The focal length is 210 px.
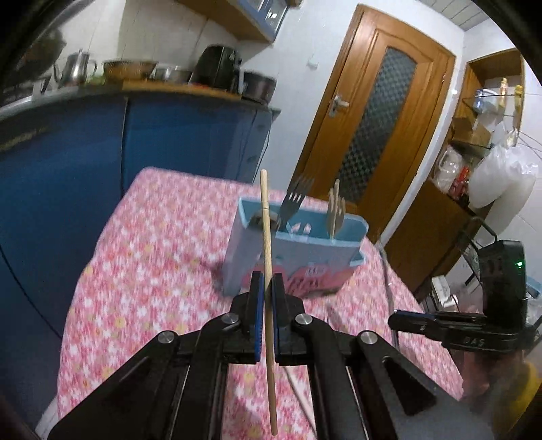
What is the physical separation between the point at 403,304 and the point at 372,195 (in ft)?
4.265

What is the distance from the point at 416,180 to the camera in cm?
127.1

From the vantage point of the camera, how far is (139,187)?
1.189 feet

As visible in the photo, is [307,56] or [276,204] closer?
[276,204]

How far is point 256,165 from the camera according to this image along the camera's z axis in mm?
1523

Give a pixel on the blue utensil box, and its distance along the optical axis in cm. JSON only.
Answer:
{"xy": [298, 250], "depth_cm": 21.7}

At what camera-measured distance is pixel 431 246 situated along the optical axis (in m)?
0.960

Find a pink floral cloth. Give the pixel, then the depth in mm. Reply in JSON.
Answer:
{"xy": [152, 257], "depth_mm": 246}

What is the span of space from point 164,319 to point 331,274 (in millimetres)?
213

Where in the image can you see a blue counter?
(67, 162)

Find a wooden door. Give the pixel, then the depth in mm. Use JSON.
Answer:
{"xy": [376, 112], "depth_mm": 1164}

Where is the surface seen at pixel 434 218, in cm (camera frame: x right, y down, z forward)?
(100.5, -4.9, 98.8)

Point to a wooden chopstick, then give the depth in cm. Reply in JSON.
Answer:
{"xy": [267, 244], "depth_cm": 13.2}

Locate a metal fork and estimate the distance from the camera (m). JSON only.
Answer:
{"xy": [295, 200], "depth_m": 0.251}

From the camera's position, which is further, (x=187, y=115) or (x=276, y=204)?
(x=187, y=115)

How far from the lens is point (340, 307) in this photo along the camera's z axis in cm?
28.2

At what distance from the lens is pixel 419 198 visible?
46.69 inches

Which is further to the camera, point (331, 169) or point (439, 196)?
point (331, 169)

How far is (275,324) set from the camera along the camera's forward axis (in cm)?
8.0

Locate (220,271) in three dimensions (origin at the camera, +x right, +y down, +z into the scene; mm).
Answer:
(-68, 62, 274)

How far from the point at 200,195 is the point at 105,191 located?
0.867 ft

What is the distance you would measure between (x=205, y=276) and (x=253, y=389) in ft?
0.504

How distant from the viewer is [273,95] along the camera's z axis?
4.381ft
